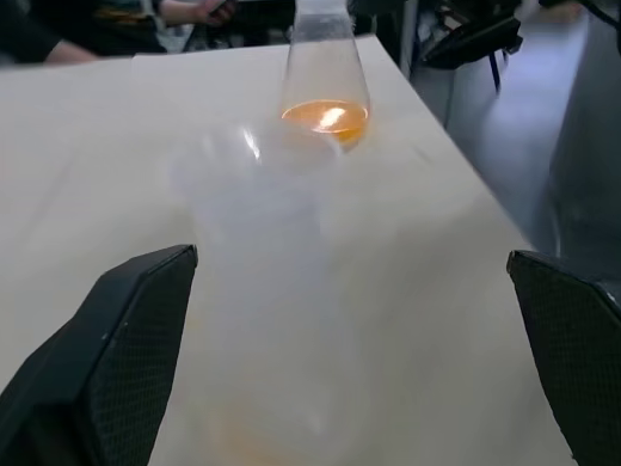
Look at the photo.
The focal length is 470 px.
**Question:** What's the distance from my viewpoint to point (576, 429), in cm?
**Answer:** 7.4 centimetres

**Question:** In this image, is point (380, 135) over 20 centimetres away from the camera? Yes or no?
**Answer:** yes

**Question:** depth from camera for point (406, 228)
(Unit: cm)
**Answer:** 34.2 centimetres

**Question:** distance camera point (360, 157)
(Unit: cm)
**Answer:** 42.6 centimetres

